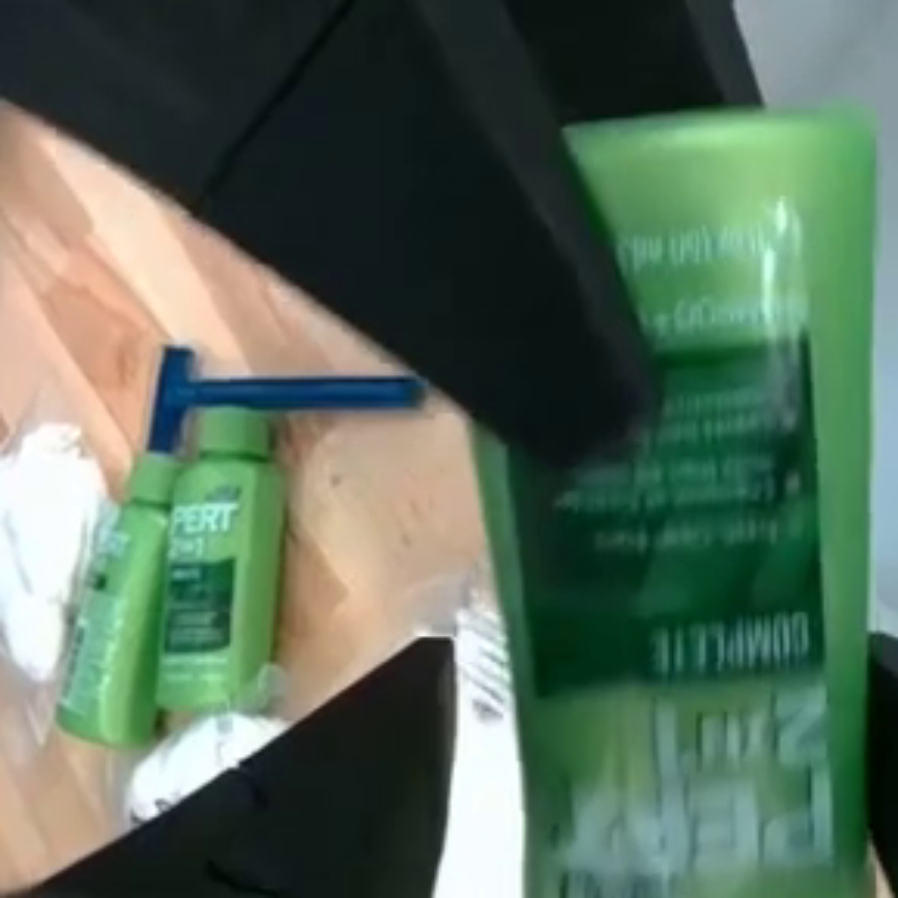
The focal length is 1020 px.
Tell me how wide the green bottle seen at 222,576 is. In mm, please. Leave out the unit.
34

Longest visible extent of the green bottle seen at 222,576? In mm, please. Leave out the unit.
96

